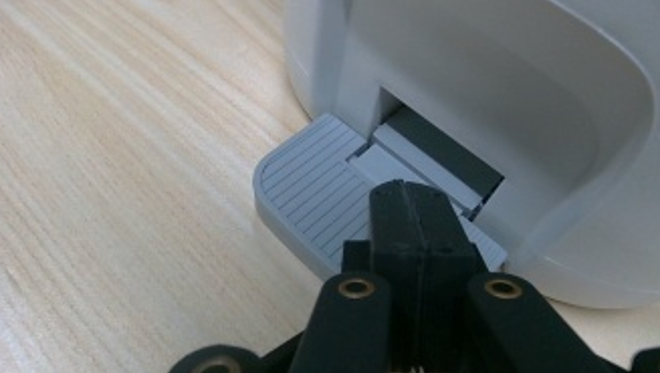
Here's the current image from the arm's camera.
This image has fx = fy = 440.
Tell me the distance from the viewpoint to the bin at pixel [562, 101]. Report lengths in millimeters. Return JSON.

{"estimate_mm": 79}

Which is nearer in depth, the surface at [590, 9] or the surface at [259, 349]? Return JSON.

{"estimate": "surface at [590, 9]"}

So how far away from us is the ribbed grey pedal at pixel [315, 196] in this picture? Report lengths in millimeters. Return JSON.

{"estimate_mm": 121}

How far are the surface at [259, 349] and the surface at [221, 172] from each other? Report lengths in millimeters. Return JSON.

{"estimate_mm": 55}

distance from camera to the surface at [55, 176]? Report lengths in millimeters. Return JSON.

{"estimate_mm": 128}

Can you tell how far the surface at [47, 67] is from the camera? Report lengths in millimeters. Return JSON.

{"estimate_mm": 153}

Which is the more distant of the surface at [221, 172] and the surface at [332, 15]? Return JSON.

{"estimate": "surface at [221, 172]"}

